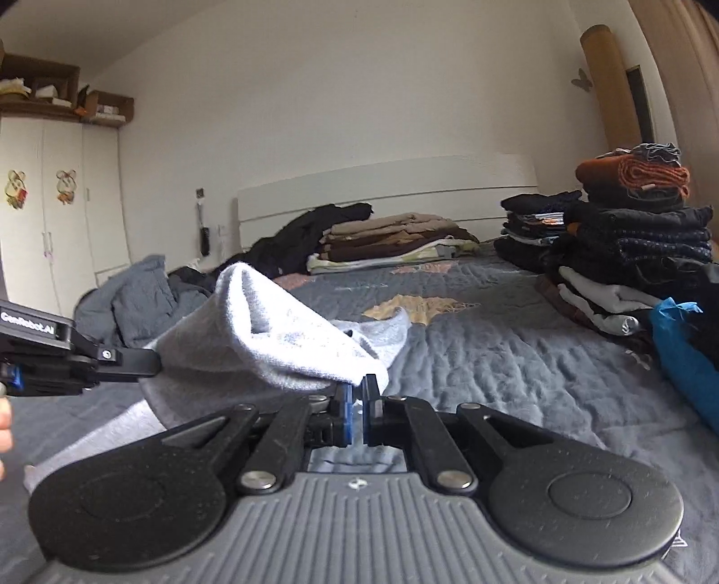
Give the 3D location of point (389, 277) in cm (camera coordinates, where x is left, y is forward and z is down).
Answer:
(-11.9, 116.4, -8.8)

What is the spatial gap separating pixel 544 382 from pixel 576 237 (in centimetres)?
41.0

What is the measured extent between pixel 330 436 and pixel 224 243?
2188 mm

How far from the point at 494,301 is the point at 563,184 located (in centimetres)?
140.8

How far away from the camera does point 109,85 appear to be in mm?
1895

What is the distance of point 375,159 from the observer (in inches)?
69.29

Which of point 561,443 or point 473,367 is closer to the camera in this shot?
point 561,443

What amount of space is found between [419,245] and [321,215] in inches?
17.89

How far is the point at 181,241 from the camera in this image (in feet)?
6.966

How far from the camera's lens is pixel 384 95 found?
166.1 cm

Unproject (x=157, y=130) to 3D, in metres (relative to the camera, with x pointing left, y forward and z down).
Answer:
(1.490, 1.943, -1.293)

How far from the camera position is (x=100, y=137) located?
1805 millimetres

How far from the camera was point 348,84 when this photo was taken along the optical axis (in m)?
1.675

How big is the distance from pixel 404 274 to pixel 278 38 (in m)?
1.833

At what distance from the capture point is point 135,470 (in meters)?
0.051

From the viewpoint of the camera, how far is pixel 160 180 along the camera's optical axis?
203.9 cm

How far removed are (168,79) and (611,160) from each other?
2.763 m

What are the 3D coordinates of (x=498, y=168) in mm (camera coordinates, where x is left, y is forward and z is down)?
(-784, 1612, -737)

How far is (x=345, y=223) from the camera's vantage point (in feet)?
4.658

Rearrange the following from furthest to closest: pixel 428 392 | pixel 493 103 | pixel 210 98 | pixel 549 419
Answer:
pixel 210 98 > pixel 493 103 > pixel 428 392 > pixel 549 419

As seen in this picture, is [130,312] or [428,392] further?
[130,312]

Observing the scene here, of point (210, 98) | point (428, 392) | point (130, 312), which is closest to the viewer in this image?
point (428, 392)

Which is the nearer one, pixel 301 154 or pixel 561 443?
pixel 561 443
